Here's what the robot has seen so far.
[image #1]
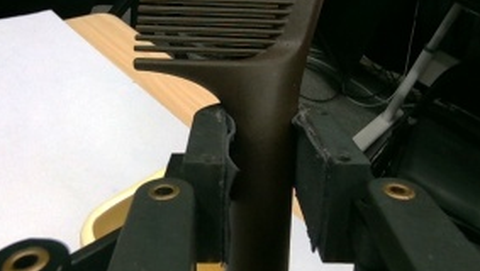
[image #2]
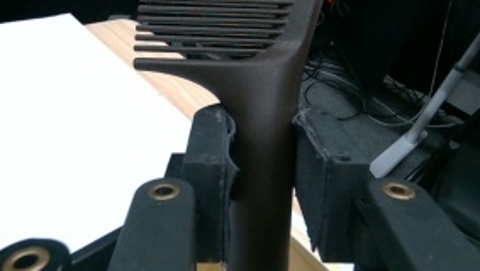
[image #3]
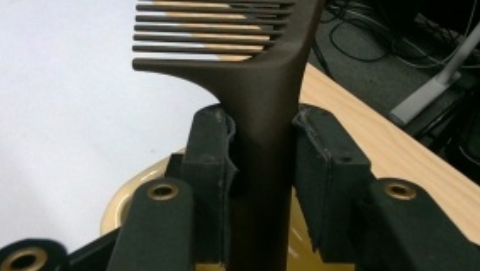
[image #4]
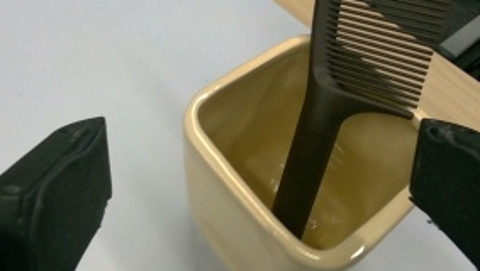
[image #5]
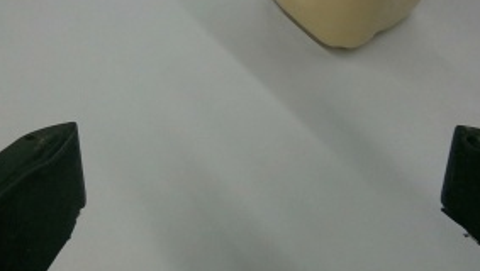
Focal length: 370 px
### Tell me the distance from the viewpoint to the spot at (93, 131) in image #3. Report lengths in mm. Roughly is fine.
258 millimetres.

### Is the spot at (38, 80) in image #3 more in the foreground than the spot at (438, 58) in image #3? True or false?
True.

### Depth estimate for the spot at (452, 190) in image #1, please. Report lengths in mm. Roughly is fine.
It's about 779 millimetres away.

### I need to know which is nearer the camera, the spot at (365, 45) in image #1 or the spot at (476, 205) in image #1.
The spot at (476, 205) in image #1, by the look of it.

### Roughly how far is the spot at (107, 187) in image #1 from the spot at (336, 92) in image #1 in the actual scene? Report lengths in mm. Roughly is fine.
approx 1548 millimetres

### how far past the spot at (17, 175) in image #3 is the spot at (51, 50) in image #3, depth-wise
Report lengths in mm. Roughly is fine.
Something like 76 millimetres.

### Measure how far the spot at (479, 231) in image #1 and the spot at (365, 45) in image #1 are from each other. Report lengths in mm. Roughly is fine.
roughly 959 millimetres

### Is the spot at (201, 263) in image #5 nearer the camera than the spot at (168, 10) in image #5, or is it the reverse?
The spot at (201, 263) in image #5 is in front.

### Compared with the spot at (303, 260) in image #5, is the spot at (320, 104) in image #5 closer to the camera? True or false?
False.

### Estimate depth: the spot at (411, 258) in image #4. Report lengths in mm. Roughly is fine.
230 millimetres or so.

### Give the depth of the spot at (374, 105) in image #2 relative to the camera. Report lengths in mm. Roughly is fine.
It's about 1746 millimetres away.

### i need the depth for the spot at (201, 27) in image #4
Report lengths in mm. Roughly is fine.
317 millimetres.

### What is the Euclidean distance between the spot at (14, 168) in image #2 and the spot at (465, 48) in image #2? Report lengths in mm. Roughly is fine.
That's roughly 1630 millimetres.

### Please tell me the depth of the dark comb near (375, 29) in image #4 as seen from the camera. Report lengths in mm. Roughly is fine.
The dark comb near (375, 29) in image #4 sits about 142 millimetres away.

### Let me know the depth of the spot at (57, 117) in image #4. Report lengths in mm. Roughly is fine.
Depth: 258 millimetres.

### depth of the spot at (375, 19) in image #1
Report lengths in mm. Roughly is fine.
Maybe 1413 millimetres.

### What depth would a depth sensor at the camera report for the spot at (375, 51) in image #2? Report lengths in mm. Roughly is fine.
About 1514 millimetres from the camera.

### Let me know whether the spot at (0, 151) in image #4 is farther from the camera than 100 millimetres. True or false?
True.

